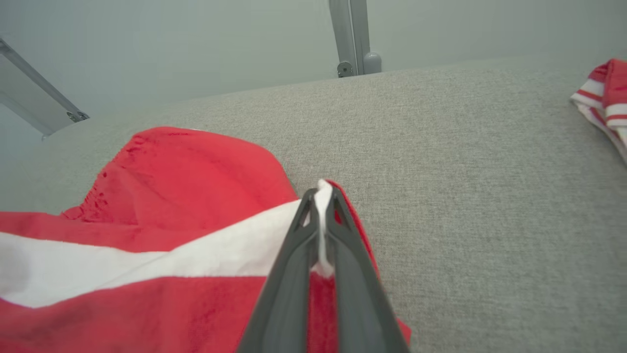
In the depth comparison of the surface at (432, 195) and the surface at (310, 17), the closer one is the surface at (432, 195).
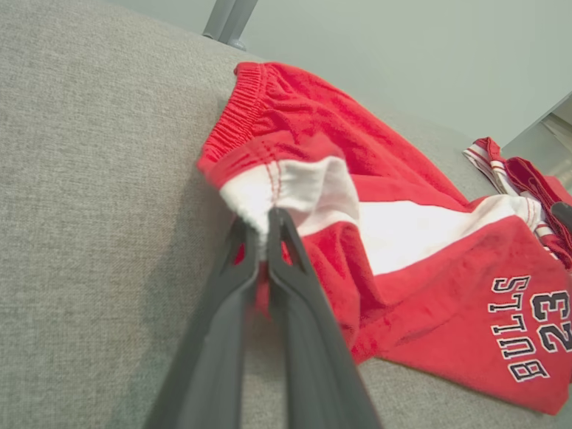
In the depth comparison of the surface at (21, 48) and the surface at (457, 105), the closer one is the surface at (21, 48).
